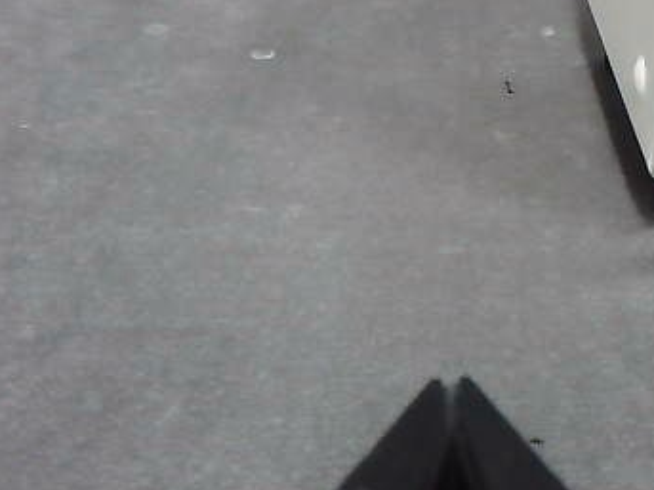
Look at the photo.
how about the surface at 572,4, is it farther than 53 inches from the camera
Nope

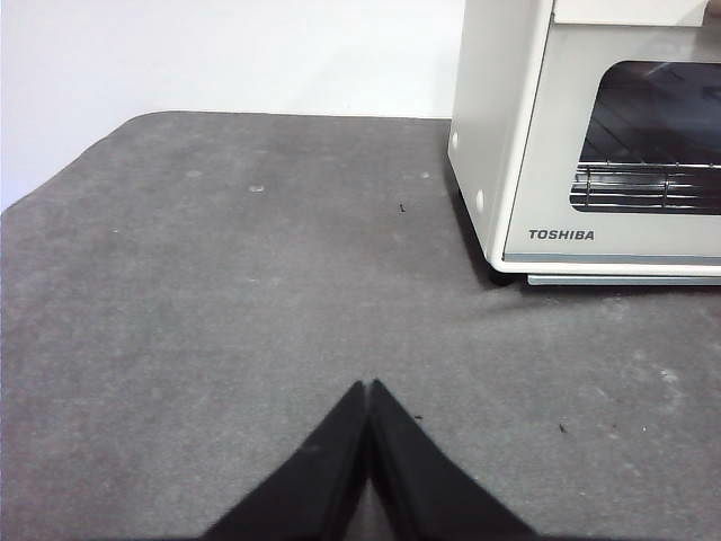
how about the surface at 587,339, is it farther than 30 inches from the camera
Nope

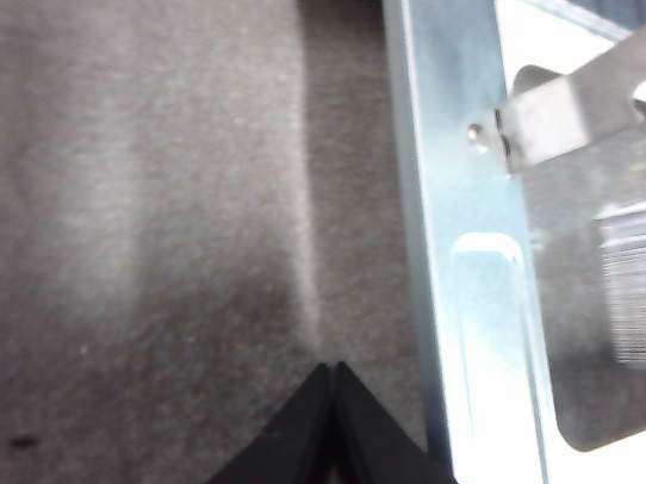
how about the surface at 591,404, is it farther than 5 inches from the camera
Yep

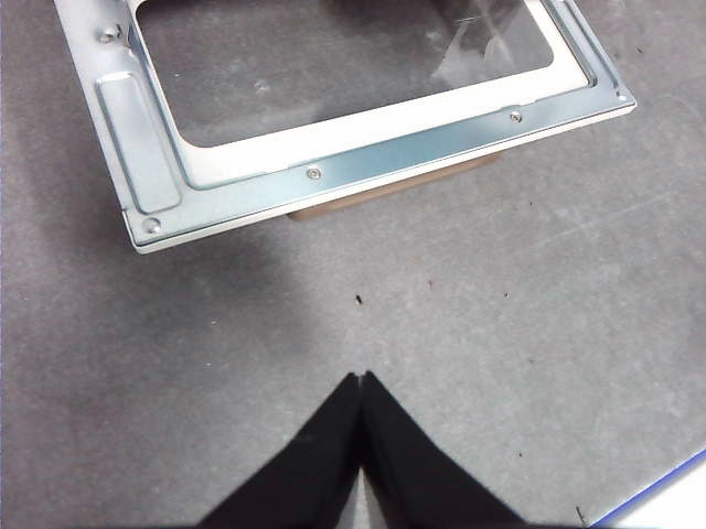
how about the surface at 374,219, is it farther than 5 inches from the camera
Yep

